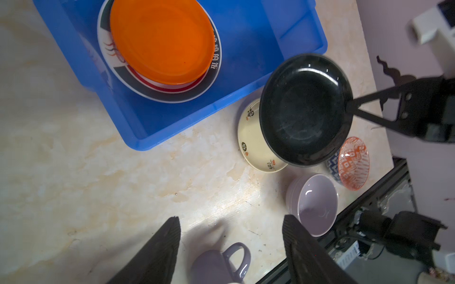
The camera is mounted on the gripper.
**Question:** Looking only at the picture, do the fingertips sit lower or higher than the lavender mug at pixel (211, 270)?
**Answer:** The fingertips are higher in the picture.

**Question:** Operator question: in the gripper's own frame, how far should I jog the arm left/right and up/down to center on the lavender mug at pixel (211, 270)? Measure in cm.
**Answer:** The gripper should go 2.7cm left and 19.7cm down.

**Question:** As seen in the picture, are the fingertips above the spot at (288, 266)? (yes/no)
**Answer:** Yes.

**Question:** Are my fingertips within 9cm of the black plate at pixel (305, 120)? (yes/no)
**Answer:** No

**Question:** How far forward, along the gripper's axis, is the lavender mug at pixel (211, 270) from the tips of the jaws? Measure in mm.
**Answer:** It's 72mm.

